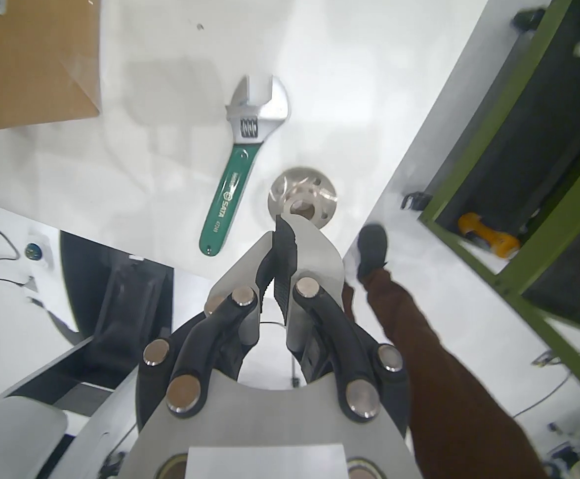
Quick one: the green-handled wrench @ (241, 163) nearer the lens than the point at (316, 441)?
[a] No [b] Yes
[a]
Please compute the straight-line distance between the green-handled wrench @ (241, 163) and the round metal flange @ (302, 199).
[a] 54 mm [b] 117 mm [c] 25 mm
[a]
Tell me whether the point at (256, 180) is closer to the camera than the point at (303, 341).
[a] No [b] Yes
[a]
How far does the round metal flange @ (302, 199) lie from the point of view of this shot?
[a] 804 mm [b] 379 mm [c] 84 mm [d] 178 mm
[d]
How far back from the lens is the point at (44, 96)?
[a] 21 mm [b] 38 mm [c] 122 mm [d] 68 mm
[c]
farther from camera: the point at (20, 148) or the point at (349, 60)?
[a] the point at (20, 148) [b] the point at (349, 60)
[a]
